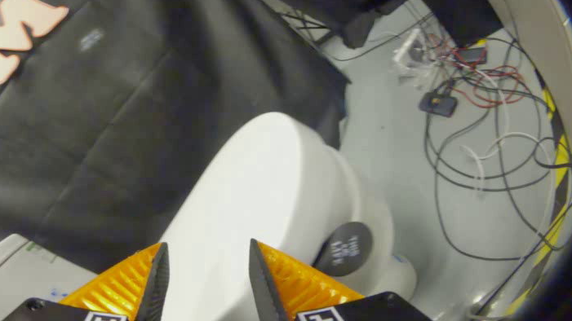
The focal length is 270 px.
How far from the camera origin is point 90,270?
60.1 cm

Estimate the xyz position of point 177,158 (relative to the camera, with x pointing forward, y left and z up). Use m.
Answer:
(0.706, 0.302, 0.004)

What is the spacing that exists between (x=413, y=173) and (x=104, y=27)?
939 millimetres

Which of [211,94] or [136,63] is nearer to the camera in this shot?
[136,63]

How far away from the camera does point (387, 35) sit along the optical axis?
912mm

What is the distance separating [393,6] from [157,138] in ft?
3.521

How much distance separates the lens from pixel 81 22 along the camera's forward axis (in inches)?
19.80

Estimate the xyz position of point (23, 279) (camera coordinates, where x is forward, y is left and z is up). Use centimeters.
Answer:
(20.7, 35.5, -22.0)

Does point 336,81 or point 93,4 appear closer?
point 93,4

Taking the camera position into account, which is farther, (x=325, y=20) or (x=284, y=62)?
(x=325, y=20)

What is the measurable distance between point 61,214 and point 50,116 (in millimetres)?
331

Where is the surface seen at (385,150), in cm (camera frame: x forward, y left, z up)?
(70.1, -27.7, 2.7)

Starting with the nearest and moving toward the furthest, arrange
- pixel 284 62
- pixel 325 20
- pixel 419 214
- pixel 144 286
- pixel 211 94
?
1. pixel 144 286
2. pixel 419 214
3. pixel 211 94
4. pixel 284 62
5. pixel 325 20

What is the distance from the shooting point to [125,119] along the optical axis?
617 mm

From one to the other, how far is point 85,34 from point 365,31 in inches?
41.04

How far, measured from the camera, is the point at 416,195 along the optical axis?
0.542m

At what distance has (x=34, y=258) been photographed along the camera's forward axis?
269 mm

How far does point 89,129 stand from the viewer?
1.861 feet

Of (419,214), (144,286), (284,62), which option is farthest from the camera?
(284,62)

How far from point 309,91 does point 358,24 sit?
0.450m

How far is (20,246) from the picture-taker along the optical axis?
0.856 ft

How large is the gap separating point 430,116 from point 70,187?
38.53 inches

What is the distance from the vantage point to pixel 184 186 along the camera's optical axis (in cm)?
72.6
